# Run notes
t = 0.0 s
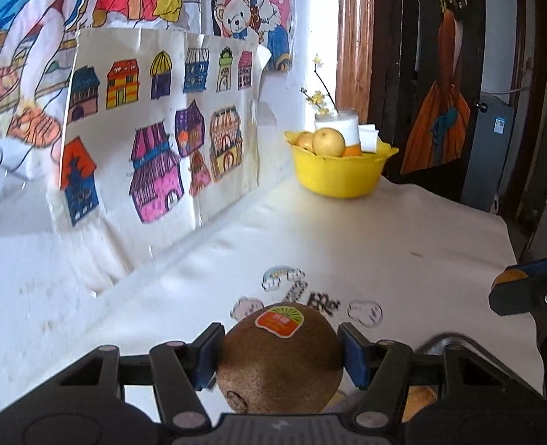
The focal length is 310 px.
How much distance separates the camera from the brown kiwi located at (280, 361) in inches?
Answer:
roughly 4.3 inches
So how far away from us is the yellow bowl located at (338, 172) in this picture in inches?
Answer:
roughly 20.7 inches
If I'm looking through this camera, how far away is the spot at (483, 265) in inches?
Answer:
roughly 15.7 inches
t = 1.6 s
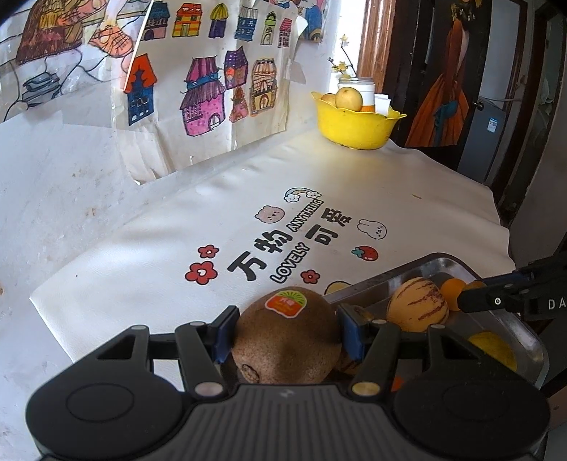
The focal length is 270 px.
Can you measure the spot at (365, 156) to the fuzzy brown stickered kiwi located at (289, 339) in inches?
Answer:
roughly 19.8 inches
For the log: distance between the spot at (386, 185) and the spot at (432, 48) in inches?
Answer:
roughly 29.1 inches
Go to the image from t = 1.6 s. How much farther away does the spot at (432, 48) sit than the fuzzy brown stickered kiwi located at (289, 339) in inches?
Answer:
roughly 23.0 inches
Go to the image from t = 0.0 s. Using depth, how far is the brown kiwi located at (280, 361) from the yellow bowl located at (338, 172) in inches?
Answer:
roughly 17.8 inches
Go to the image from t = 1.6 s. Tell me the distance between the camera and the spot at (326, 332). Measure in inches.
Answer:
roughly 4.8 inches
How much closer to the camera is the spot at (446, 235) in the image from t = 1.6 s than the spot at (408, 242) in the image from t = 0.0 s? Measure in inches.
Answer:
4.7 inches
